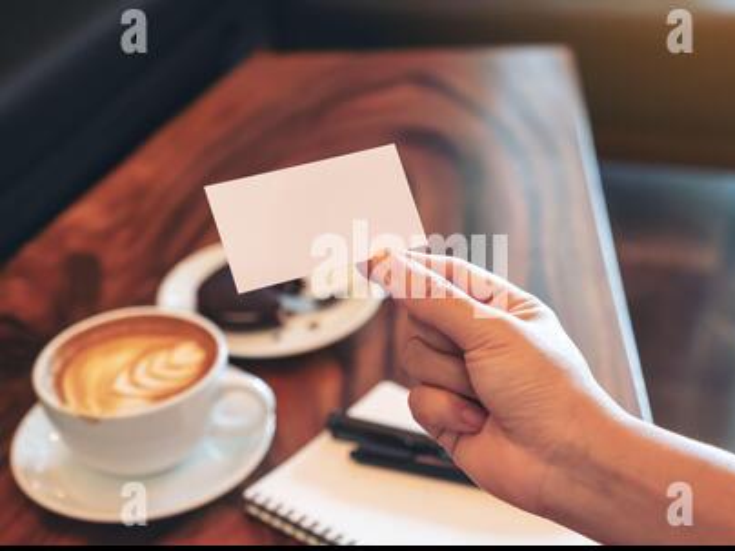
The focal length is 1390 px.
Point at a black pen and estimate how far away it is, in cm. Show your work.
Location: (382, 435)
Edges: (328, 422), (448, 455)
Apparent span = sqrt((448 - 328)^2 + (455 - 422)^2) = 124 px
Actual span ≈ 6.9 cm
Distance = focal length * actual span / apparent span = 1390 * 6.9 / 124 = 77.3 cm
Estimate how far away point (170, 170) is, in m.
1.03
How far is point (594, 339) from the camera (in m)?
0.84
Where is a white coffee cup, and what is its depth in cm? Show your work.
Location: (155, 420)
Edges: (48, 415), (271, 397)
Apparent span = sqrt((271 - 48)^2 + (415 - 397)^2) = 224 px
Actual span ≈ 11.8 cm
Distance = focal length * actual span / apparent span = 1390 * 11.8 / 224 = 73.2 cm
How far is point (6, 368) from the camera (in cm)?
83.4
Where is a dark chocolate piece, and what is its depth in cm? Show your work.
Location: (237, 304)
Edges: (199, 291), (281, 319)
Apparent span = sqrt((281 - 199)^2 + (319 - 291)^2) = 87 px
Actual span ≈ 5.4 cm
Distance = focal length * actual span / apparent span = 1390 * 5.4 / 87 = 86.3 cm
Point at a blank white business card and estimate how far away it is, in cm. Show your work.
Location: (313, 215)
Edges: (221, 237), (410, 195)
Apparent span = sqrt((410 - 221)^2 + (237 - 195)^2) = 194 px
Actual span ≈ 9.0 cm
Distance = focal length * actual span / apparent span = 1390 * 9.0 / 194 = 64.5 cm
